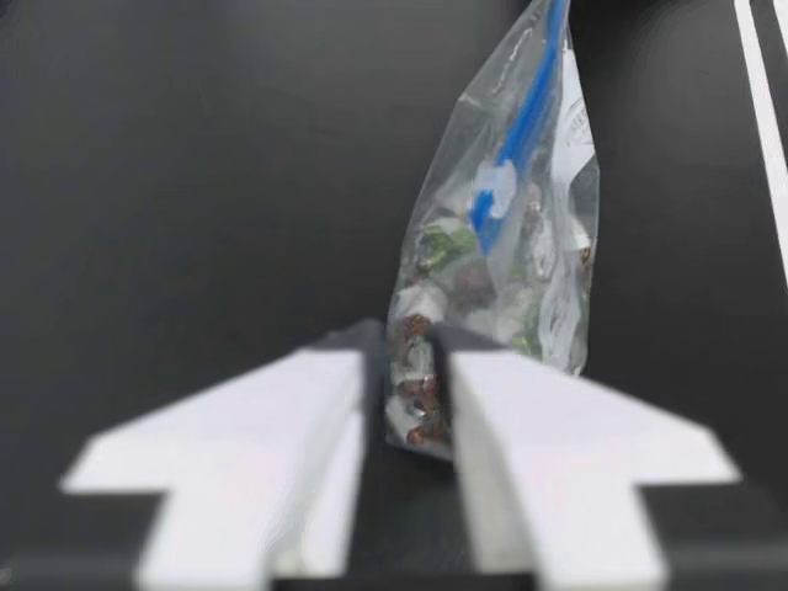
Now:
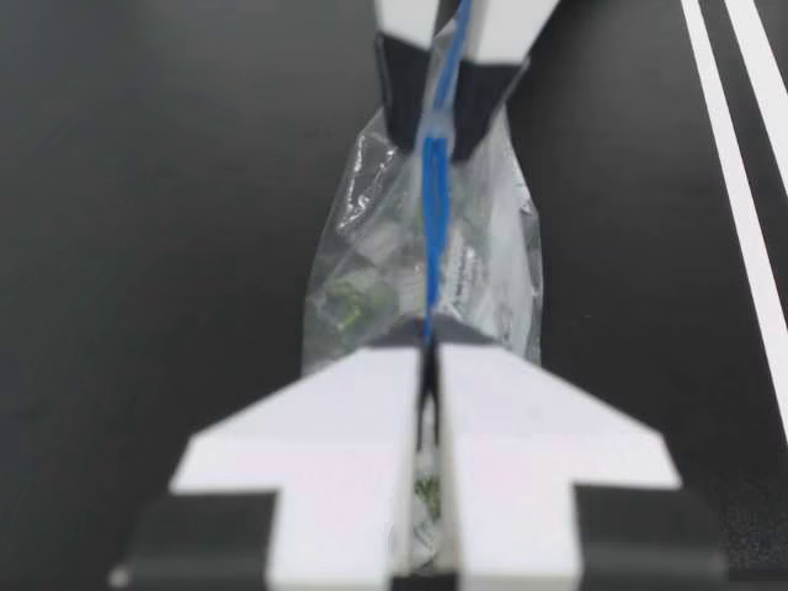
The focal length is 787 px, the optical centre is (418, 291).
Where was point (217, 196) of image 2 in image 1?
[319, 156]
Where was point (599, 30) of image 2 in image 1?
[658, 35]
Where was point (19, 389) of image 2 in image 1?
[155, 299]
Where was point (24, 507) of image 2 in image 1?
[160, 390]
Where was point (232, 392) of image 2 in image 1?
[331, 313]
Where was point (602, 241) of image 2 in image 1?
[653, 213]
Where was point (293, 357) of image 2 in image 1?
[383, 289]
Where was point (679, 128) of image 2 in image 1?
[726, 123]
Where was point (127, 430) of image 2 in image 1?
[244, 337]
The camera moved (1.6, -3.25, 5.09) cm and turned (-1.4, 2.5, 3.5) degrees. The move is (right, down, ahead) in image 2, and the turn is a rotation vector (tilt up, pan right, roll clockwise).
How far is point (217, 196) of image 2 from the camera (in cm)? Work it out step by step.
In image 1: (319, 156)
Lens distortion: small
Without the rotation = (319, 156) rotated by (1.4, -2.5, -3.5) degrees = (275, 143)
Disparity in x = 275 - 217 = 58 px
Pixels from centre = 275 - 418 = -143 px
Depth = (focal length · move right - pixels from centre · move ahead) / disparity = (787 · 1.6 - (-143) · 5.09) / 58 = (1259.2 - (-727.87)) / 58 = 1987.07 / 58 = 34.3 cm
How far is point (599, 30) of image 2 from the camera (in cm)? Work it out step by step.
In image 1: (658, 35)
Lens distortion: small
Without the rotation = (658, 35) rotated by (1.4, -2.5, -3.5) degrees = (606, 4)
Disparity in y = 4 - 30 = -26 px
Pixels from centre = 4 - 291 = -287 px
Depth = (focal length · move down - pixels from centre · move ahead) / disparity = (787 · (-3.25) - (-287) · 5.09) / (-26) = (-2557.75 - (-1460.83)) / (-26) = -1096.92 / (-26) = 42.2 cm
